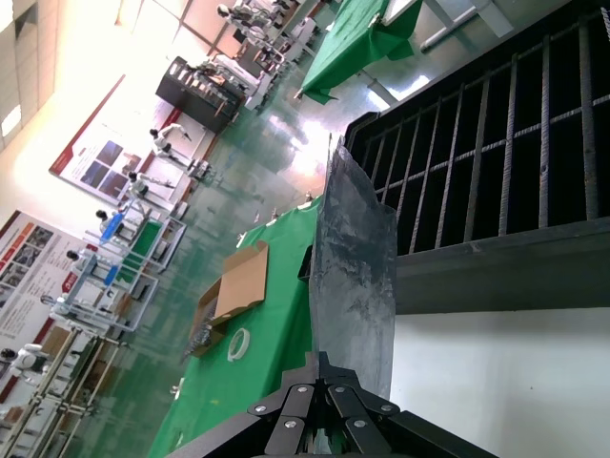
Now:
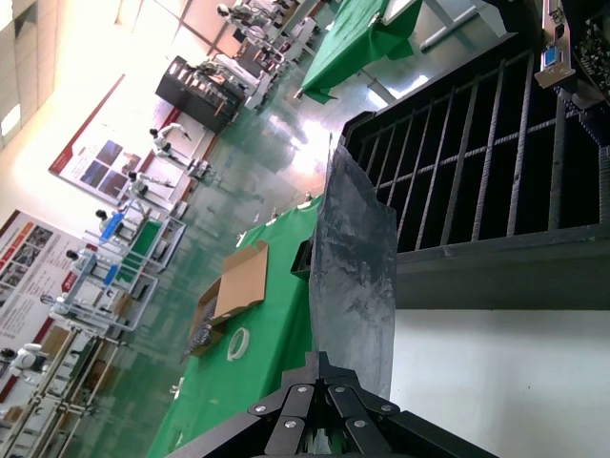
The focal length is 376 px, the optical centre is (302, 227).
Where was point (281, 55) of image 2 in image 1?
[281, 56]
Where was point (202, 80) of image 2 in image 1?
[202, 81]
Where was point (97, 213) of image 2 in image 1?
[98, 213]
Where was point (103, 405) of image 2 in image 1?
[103, 406]
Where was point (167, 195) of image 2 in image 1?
[167, 195]
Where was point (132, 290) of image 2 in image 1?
[133, 291]
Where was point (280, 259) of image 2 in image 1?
[280, 259]
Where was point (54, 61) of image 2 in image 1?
[55, 62]
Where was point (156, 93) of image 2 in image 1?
[157, 93]
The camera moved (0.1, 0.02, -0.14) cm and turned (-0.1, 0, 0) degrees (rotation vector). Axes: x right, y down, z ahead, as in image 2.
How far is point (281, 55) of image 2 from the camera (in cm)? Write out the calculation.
In image 1: (281, 56)
Lens distortion: small
Without the rotation = (281, 56) rotated by (0.1, 0, 0) degrees = (281, 55)
Parallax in x = 281 - 281 = 0 px, too small to triangulate
Depth by eye ≈ 556.4 cm
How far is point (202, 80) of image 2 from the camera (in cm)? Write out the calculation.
In image 1: (202, 81)
Lens distortion: small
Without the rotation = (202, 81) rotated by (0.1, 0, 0) degrees = (202, 80)
Parallax in x = 202 - 202 = 0 px, too small to triangulate
Depth by eye ≈ 714.9 cm
